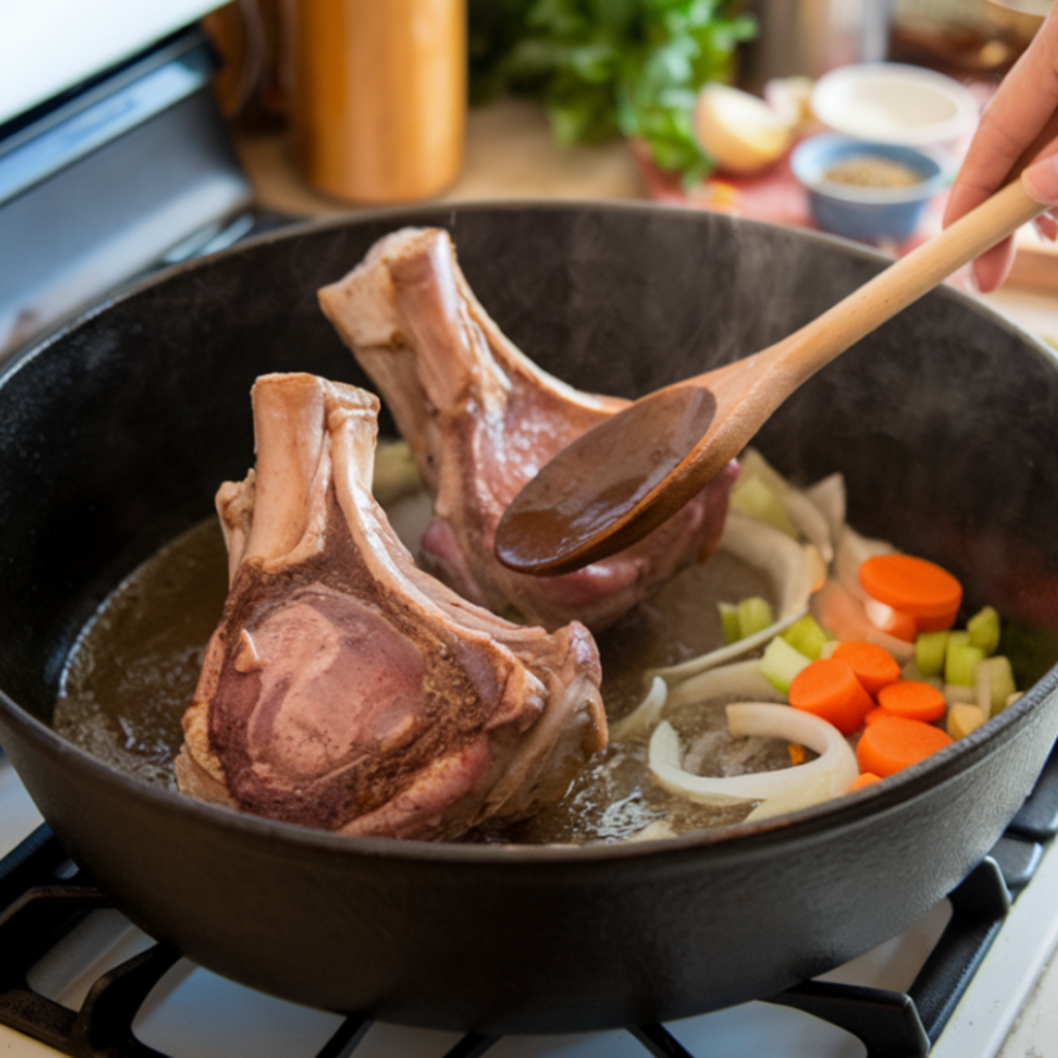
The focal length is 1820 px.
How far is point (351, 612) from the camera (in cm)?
65.9
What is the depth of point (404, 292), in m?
0.77
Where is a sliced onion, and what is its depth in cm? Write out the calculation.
Pixel: (761, 783)
Edges: (649, 764), (852, 756)
Span in the image = √((852 - 649)² + (764 - 756)²) = 203 px
True span ≈ 7.9 cm
Distance = focal length · true span / span in the image = 1820 · 7.9 / 203 = 70.8 cm
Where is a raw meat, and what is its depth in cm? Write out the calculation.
Pixel: (368, 657)
Edges: (253, 391), (484, 820)
Span in the image = √((484 - 253)² + (820 - 391)²) = 487 px
True span ≈ 17.2 cm
Distance = focal length · true span / span in the image = 1820 · 17.2 / 487 = 64.3 cm
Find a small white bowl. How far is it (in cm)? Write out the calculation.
Pixel: (897, 106)
Edges: (813, 92), (977, 119)
Span in the image = √((977 - 813)² + (119 - 92)²) = 166 px
True span ≈ 10.4 cm
Distance = focal length · true span / span in the image = 1820 · 10.4 / 166 = 114.0 cm
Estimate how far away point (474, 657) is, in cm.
64.0
